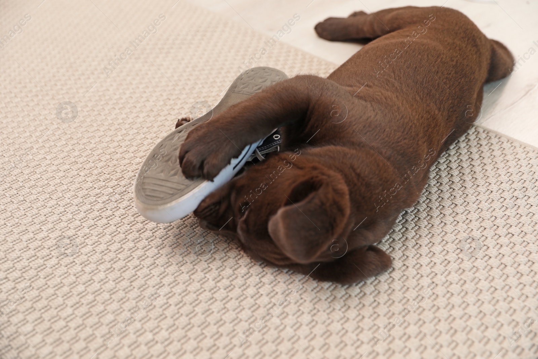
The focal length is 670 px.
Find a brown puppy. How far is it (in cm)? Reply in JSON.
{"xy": [346, 141], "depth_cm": 77.9}
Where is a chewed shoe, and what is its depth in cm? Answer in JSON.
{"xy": [164, 161], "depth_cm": 79.6}
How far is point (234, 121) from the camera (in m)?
0.789
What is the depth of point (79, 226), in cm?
83.3
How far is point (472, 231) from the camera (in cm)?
84.2
